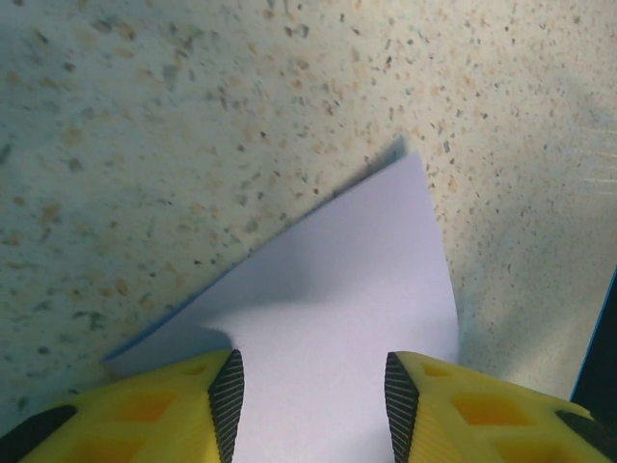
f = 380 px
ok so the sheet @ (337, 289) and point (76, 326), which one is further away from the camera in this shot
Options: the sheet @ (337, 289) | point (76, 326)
the sheet @ (337, 289)
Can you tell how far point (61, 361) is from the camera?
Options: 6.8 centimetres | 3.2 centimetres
6.8 centimetres
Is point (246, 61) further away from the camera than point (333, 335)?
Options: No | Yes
No
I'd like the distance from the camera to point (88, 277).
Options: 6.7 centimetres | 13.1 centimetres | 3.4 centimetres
6.7 centimetres
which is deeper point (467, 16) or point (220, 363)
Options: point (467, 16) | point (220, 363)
point (467, 16)
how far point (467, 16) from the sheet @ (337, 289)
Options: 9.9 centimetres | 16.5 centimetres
9.9 centimetres
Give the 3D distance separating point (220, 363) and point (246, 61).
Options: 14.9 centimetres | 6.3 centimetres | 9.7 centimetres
6.3 centimetres
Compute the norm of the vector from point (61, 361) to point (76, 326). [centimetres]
0.7 centimetres
